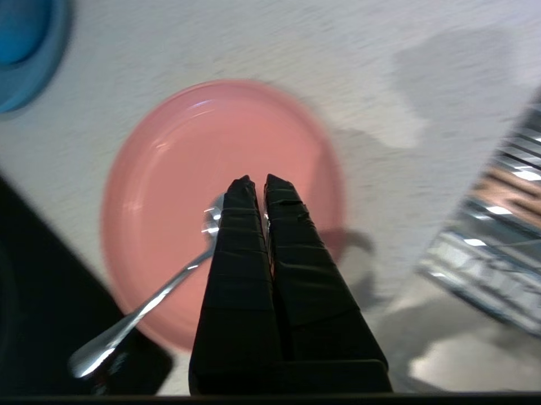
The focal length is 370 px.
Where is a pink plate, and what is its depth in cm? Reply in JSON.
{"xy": [179, 168], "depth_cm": 31.0}
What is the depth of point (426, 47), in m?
0.246
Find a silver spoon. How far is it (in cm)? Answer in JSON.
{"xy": [145, 306], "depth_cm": 29.6}
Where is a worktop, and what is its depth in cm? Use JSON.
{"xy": [369, 34], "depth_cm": 26.4}
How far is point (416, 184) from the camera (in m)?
0.235
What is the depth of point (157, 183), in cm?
31.7
